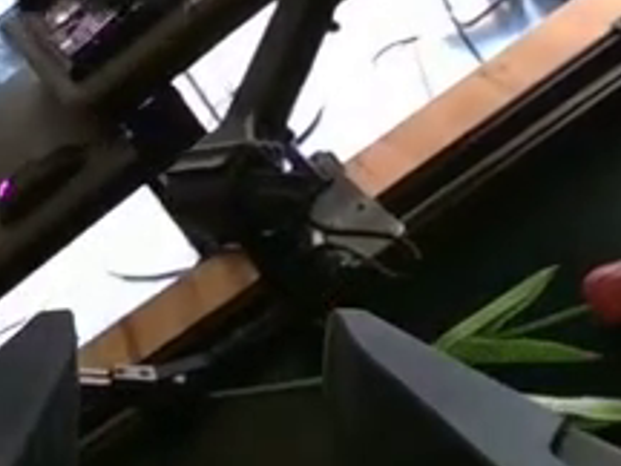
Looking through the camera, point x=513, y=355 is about sixty-two centimetres away.
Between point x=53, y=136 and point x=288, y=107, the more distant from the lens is point x=53, y=136.
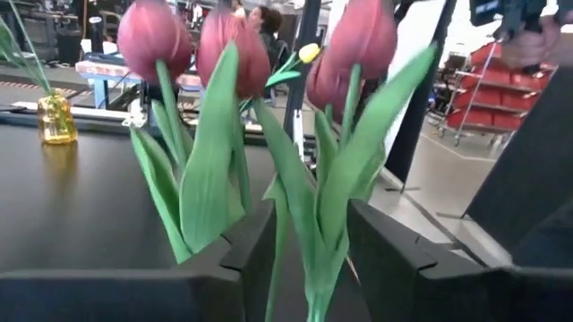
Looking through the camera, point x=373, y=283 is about eight centimetres away.
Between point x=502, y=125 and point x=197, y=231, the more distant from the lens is point x=502, y=125.
